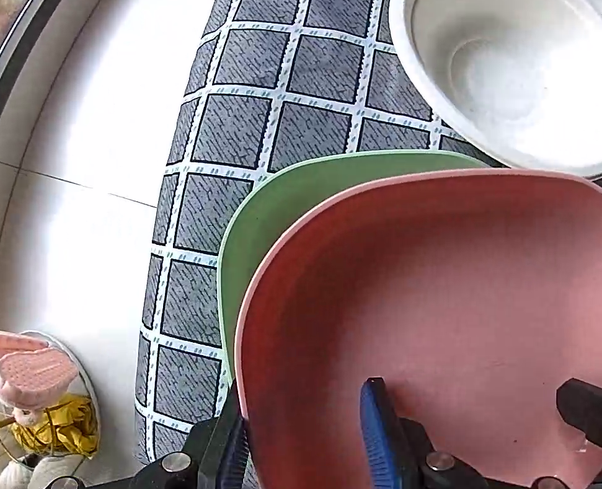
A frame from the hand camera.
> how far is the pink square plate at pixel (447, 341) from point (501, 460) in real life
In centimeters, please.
Just about 5.9 cm.
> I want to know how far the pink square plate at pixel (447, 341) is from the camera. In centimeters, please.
Depth: 13.1 cm.
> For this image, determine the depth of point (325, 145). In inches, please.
Point (325, 145) sits about 6.9 in away.
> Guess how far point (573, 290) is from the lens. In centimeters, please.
Its depth is about 12.9 cm.
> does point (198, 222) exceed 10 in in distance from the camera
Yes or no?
no
